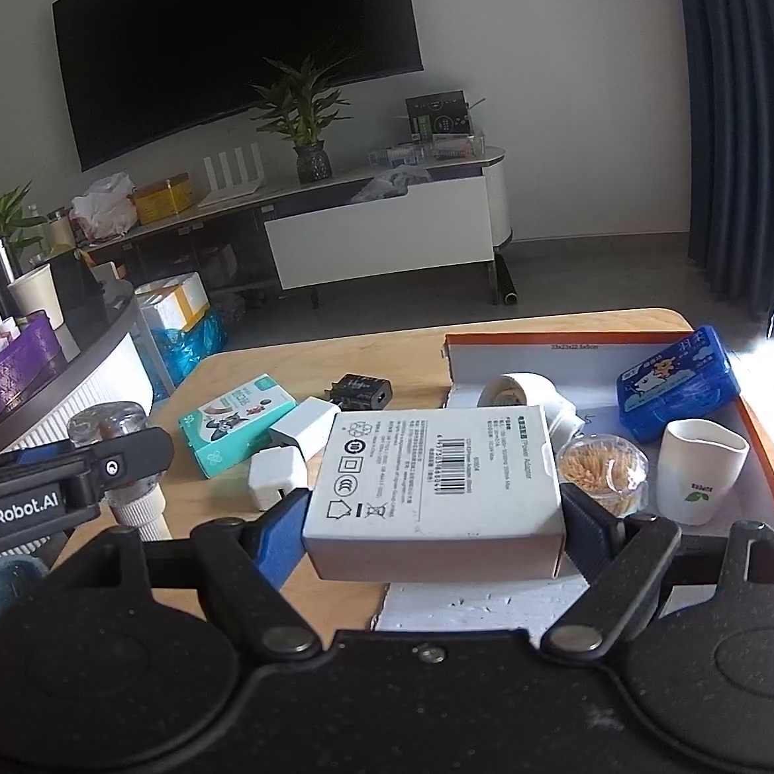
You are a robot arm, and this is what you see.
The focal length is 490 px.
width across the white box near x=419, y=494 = 6.1 cm
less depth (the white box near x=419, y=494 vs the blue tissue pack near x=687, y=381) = The white box
